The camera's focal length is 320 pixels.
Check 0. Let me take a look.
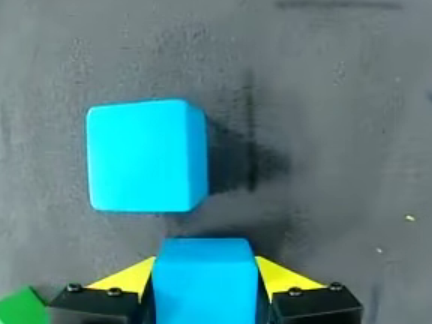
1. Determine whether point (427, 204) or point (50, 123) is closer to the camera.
Point (427, 204)
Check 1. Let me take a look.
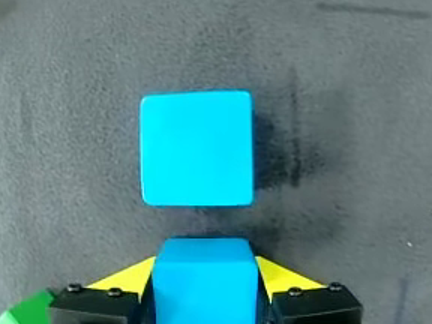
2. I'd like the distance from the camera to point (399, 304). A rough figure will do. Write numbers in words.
Ten centimetres
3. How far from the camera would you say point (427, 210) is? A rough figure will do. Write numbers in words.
Ten centimetres
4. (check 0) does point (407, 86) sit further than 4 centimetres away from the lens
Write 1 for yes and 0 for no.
1
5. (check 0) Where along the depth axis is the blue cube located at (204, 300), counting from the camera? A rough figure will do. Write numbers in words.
Eight centimetres
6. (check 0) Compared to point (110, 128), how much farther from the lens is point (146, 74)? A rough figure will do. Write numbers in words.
Three centimetres
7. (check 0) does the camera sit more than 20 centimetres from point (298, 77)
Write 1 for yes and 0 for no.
0
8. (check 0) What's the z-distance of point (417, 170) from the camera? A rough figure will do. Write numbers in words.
Ten centimetres
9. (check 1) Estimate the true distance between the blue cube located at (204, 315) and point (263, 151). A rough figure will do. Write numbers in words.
Six centimetres
